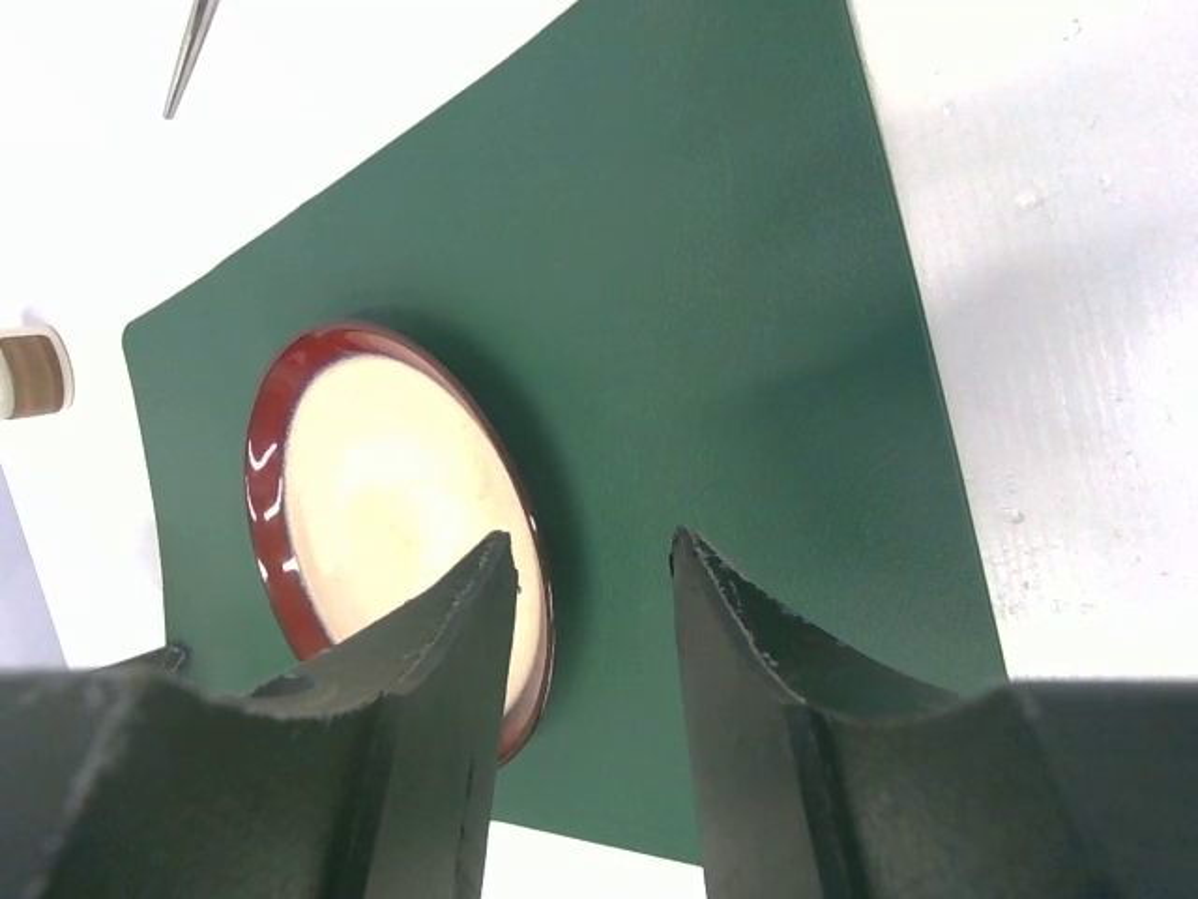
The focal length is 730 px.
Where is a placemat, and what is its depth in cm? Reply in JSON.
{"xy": [639, 235], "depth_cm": 22.9}
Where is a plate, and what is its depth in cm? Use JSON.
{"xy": [380, 472], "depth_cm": 31.8}
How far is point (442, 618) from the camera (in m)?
0.097
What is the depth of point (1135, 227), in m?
0.155
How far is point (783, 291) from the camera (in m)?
0.205
